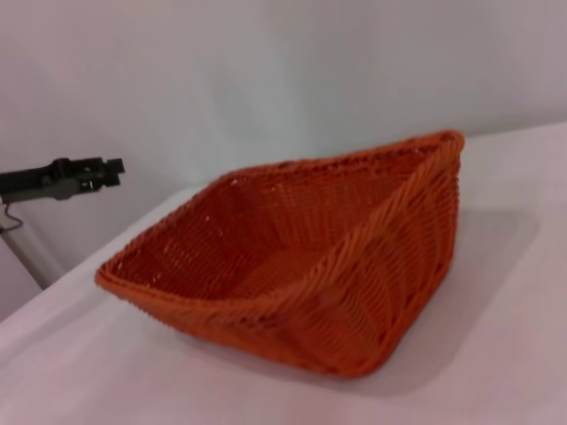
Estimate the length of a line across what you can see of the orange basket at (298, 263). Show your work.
Actual size ≈ 22.7 cm
Edges: (134, 303), (453, 244)
Size in pixels = √((453 − 134)² + (303 − 244)²) = 324 px
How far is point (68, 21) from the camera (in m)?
0.909
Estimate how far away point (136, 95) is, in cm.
91.7
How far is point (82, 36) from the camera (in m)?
0.910
